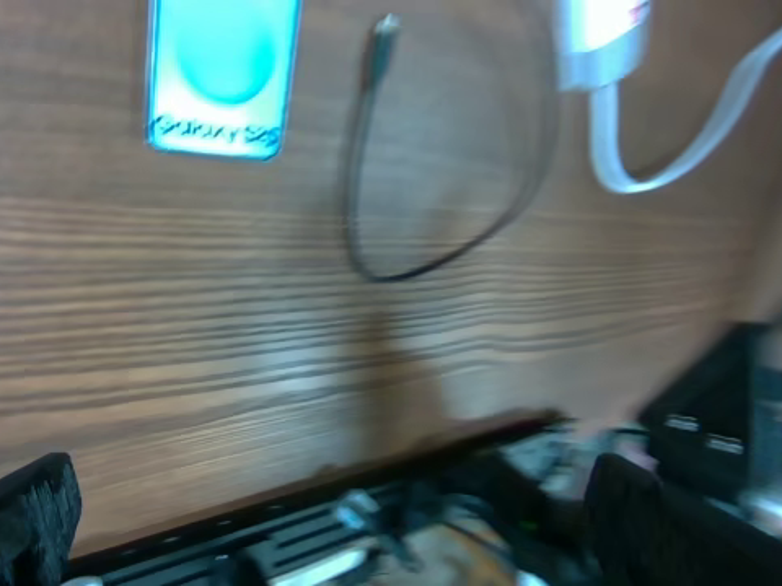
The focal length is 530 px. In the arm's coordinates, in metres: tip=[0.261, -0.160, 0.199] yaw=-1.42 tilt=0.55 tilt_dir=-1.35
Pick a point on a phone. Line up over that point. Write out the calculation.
Phone: pixel (224, 41)
Where the gripper would land: (110, 207)
Error right in the picture ≈ 0.062 m
Error up in the picture ≈ 0.077 m
Picture right, in the arm's axes = (cos(yaw), sin(yaw)) = (cos(-1.42), sin(-1.42)) = (0.150, -0.989)
Picture up, in the arm's axes = (-sin(yaw), cos(yaw)) = (0.989, 0.150)
Move = error right · picture right + error up · picture up = 0.062 · (0.150, -0.989) + 0.077 · (0.989, 0.150) = (0.085, -0.050) m
Target = tip + move = (0.261, -0.160) + (0.085, -0.050) = (0.346, -0.210) m
Distance to move = √(0.085² + (-0.050)²) = 0.099 m
Lined up to begin with (within 0.02 m)? 0.099 ≥ 0.02, so no
